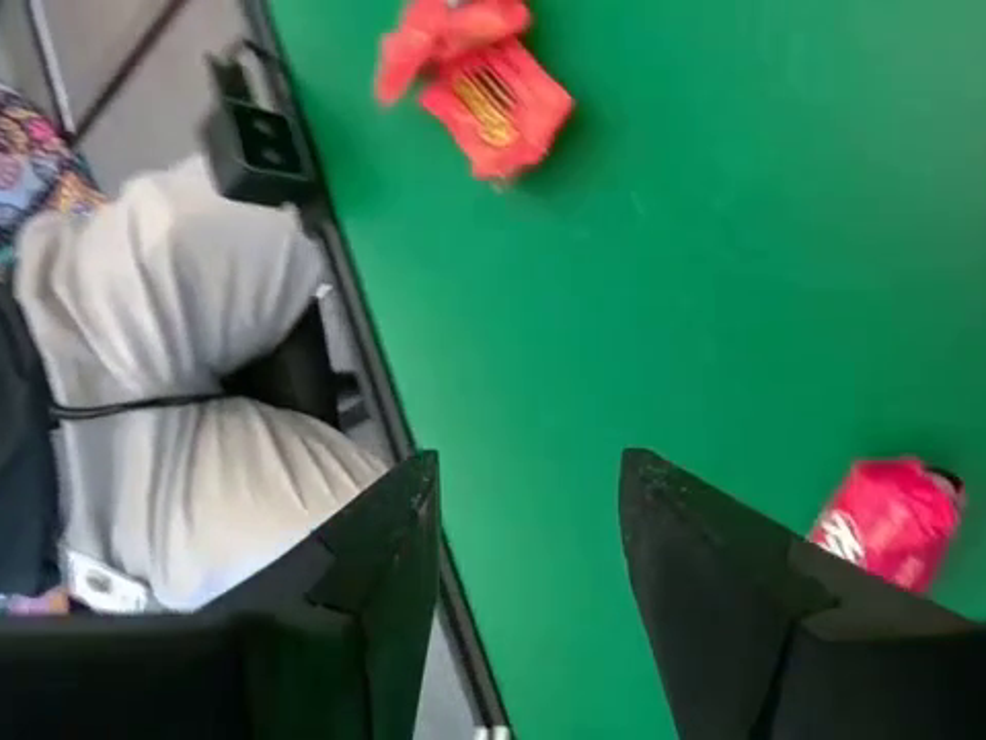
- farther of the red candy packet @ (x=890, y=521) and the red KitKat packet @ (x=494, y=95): The red KitKat packet
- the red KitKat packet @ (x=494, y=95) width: 4.8 centimetres
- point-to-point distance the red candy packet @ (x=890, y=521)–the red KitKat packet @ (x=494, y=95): 21.8 centimetres
